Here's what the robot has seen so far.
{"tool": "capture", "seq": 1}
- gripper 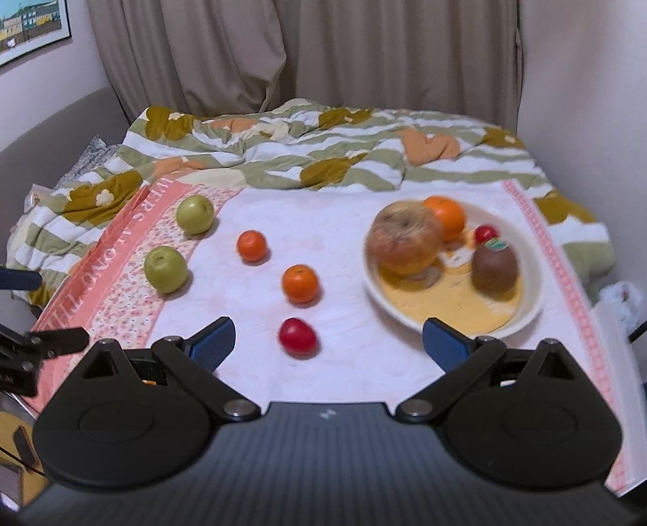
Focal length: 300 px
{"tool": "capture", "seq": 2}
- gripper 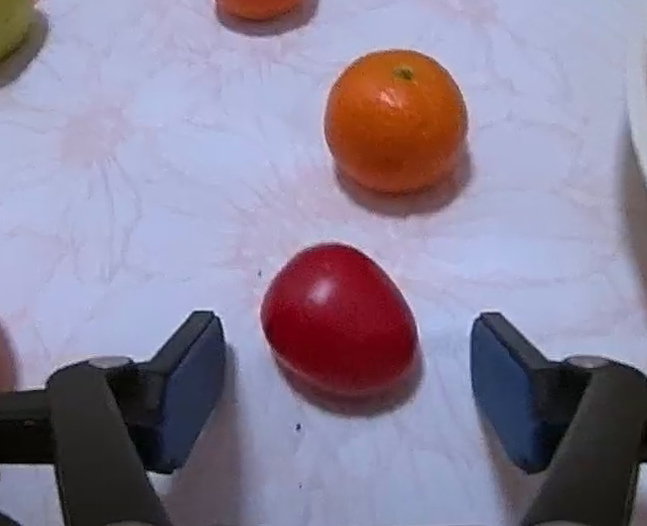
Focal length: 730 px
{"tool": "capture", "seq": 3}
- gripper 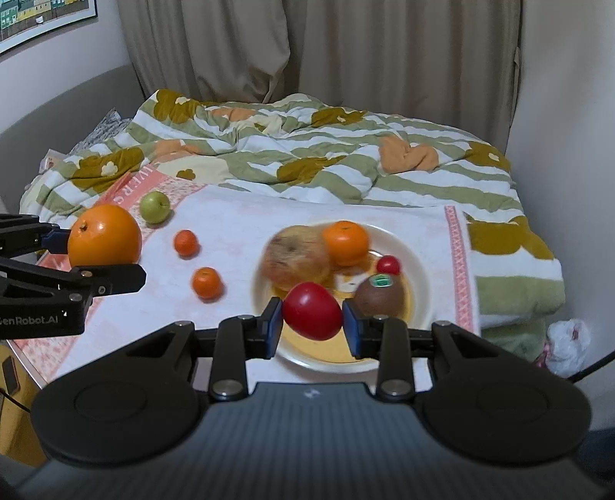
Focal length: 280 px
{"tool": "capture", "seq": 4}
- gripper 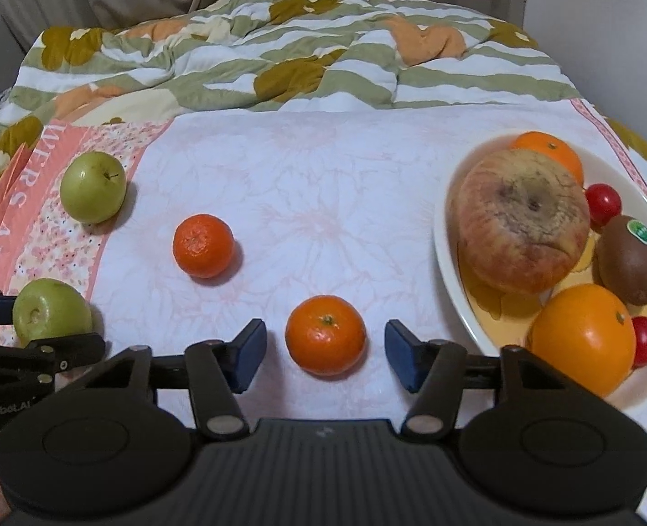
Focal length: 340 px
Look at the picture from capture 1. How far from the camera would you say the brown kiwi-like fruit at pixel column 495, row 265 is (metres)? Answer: about 0.257 metres
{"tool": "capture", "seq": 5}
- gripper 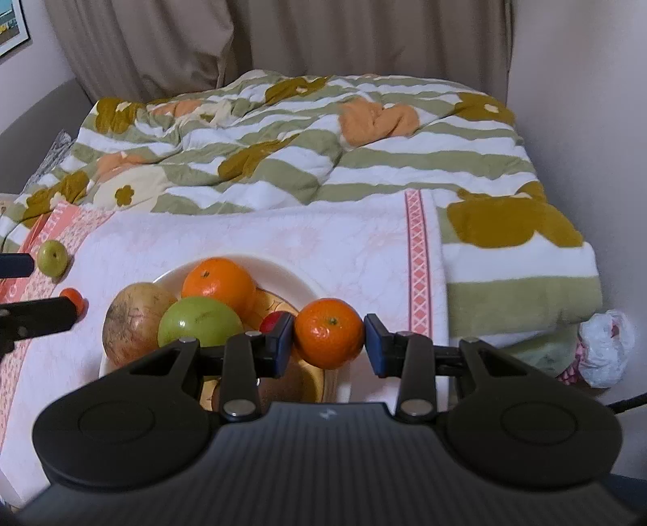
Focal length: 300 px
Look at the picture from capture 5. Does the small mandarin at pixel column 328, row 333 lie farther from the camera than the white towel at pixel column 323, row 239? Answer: nope
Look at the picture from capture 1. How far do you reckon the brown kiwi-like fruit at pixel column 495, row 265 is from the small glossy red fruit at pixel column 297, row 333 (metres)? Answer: about 0.194 metres
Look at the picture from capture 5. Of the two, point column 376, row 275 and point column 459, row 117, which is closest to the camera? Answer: point column 376, row 275
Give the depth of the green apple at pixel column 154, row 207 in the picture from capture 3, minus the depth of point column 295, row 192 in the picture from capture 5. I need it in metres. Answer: -0.189 metres
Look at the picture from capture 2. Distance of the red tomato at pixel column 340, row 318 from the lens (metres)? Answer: about 0.156 metres
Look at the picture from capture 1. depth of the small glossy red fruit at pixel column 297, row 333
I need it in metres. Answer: about 0.250 metres
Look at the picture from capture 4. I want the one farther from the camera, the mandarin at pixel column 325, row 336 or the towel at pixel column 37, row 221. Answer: the towel
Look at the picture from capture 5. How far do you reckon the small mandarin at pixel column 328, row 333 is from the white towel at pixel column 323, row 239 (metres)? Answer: about 0.168 metres
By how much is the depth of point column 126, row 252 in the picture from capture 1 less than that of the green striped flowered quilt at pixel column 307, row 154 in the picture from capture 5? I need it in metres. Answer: 0.271 metres
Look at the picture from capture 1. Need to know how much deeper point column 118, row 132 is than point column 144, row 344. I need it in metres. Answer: about 1.074 metres
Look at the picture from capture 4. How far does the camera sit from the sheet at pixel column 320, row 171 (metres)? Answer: about 0.233 metres
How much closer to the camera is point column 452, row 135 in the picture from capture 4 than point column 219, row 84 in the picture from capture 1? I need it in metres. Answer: 1.016 metres
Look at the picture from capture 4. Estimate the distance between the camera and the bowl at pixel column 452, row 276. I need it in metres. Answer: about 0.150 metres
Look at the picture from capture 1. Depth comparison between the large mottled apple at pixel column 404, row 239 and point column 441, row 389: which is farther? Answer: the large mottled apple at pixel column 404, row 239
